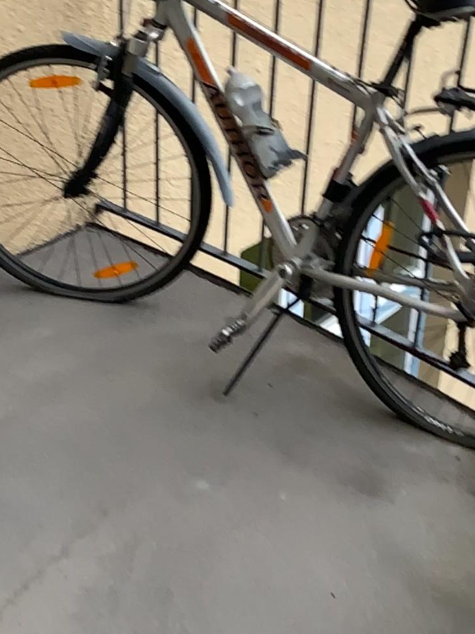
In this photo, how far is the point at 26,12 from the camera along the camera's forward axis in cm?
265

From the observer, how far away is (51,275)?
9.00 feet

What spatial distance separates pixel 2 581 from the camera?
1.84m

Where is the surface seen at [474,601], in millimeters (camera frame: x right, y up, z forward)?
(417, -500, 1837)

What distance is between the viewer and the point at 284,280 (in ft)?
7.65

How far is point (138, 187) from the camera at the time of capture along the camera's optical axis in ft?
10.4

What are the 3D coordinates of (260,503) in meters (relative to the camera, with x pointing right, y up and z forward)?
(0.04, -0.37, 2.04)

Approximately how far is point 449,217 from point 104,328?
2.98ft

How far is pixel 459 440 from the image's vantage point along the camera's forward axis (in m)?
2.25

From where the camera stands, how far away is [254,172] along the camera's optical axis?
91.3 inches

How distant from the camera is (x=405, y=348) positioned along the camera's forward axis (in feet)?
7.63

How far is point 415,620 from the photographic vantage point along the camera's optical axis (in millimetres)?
1797

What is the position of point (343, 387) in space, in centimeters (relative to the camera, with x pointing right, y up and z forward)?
(24, -16, 239)

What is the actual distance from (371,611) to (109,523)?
1.70 ft
